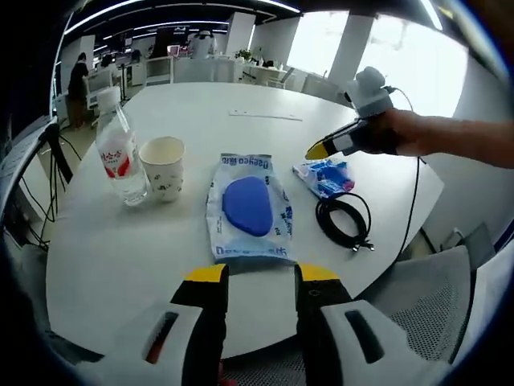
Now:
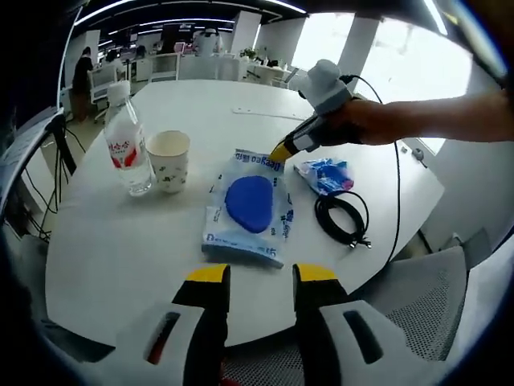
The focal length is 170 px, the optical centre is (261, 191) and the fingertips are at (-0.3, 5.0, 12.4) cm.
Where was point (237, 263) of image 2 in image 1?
[238, 268]
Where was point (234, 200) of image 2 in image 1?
[232, 205]
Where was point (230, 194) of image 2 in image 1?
[227, 198]
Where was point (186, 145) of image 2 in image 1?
[181, 151]
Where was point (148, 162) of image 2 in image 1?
[143, 171]
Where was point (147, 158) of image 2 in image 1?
[141, 166]
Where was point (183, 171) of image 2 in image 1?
[179, 179]
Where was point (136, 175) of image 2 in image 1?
[130, 184]
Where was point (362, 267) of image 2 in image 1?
[365, 270]
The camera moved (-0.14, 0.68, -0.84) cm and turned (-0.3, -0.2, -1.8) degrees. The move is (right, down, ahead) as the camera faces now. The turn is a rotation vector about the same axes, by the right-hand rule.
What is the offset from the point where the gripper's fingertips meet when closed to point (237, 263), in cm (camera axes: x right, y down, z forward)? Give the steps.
In image 1: (238, 268)
Lens distortion: small
With the camera's turn undone = (238, 268) rotated by (0.3, 0.2, 1.8) degrees = (236, 266)
Disparity in y = 266 - 263 = 3 px, too small to triangulate
Depth by eye: about 20.0 cm
Right of the camera: about -3.1 cm
Down from the camera: about 9.0 cm
Offset = (right, down, depth) - fingertips = (-3.1, 9.0, 20.0) - (-0.3, 5.0, 12.4) = (-2.8, 4.0, 7.6) cm
If I closed now, would that point be between the fingertips? no
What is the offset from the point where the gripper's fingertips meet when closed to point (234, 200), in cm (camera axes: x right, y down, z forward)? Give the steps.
In image 1: (232, 205)
Lens distortion: small
With the camera's turn undone = (232, 205) rotated by (0.3, 0.2, 1.8) degrees = (232, 203)
Disparity in y = 203 - 200 = 3 px, too small to triangulate
Depth by eye: about 25.6 cm
Right of the camera = (x - centre x) * depth / focal length = (234 - 261) * 25.6 / 170 = -4.1 cm
Down from the camera = (y - centre y) * depth / focal length = (200 - 191) * 25.6 / 170 = 1.4 cm
Offset = (right, down, depth) - fingertips = (-4.1, 1.4, 25.6) - (-0.3, 5.0, 12.4) = (-3.8, -3.6, 13.2) cm
If I closed now, would that point be between the fingertips? no
